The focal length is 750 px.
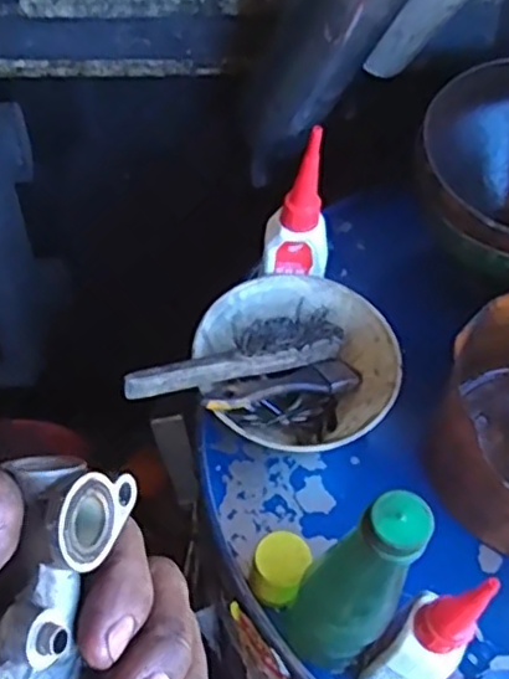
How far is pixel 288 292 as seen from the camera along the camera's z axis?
625mm

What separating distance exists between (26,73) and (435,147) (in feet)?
1.21

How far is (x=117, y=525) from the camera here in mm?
213

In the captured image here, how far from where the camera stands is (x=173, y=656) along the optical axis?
0.684 feet

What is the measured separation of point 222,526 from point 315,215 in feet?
0.80

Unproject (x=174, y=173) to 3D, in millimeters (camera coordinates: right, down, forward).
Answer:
(-91, -184, 858)

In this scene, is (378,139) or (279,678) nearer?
(279,678)

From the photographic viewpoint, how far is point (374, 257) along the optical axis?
751 millimetres

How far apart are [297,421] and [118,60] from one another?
361mm

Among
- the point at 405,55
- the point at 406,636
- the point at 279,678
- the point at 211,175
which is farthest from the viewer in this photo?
the point at 211,175

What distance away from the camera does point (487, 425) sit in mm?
617

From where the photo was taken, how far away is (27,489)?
19.4cm

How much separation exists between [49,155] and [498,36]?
17.09 inches

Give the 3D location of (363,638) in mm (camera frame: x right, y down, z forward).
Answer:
(64, 176, 433)

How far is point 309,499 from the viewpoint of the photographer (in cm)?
57.7

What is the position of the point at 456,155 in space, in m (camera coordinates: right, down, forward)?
(0.172, -0.156, 0.684)

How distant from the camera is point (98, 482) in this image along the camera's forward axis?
202 mm

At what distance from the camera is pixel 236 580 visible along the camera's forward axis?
1.723ft

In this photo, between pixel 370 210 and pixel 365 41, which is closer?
pixel 365 41

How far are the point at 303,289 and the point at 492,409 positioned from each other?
7.18 inches

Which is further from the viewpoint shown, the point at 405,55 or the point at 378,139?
the point at 378,139

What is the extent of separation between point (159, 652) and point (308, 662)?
0.31 m

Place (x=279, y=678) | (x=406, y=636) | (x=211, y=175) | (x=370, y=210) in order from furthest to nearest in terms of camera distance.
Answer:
1. (x=211, y=175)
2. (x=370, y=210)
3. (x=279, y=678)
4. (x=406, y=636)
